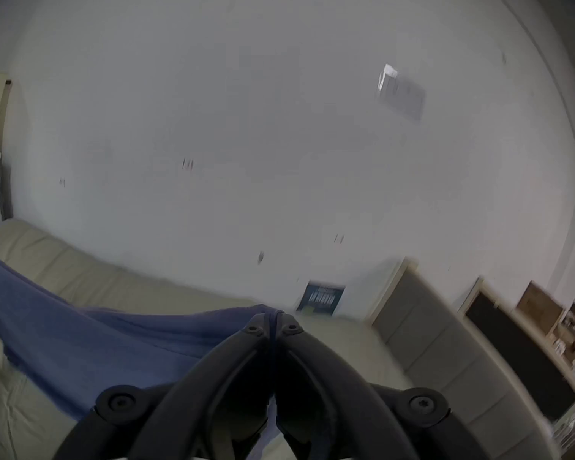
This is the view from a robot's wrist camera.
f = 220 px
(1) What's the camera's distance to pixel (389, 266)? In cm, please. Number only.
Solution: 90.2
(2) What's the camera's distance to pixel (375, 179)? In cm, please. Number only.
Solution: 75.0
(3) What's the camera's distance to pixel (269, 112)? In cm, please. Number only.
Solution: 62.8
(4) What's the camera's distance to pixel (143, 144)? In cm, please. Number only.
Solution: 60.3
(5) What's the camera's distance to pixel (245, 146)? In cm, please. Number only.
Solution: 65.9
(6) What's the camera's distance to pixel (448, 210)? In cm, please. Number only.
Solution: 84.0
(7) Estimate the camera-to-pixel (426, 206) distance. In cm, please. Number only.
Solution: 81.7
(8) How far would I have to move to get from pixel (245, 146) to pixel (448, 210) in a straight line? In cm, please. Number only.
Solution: 93.9
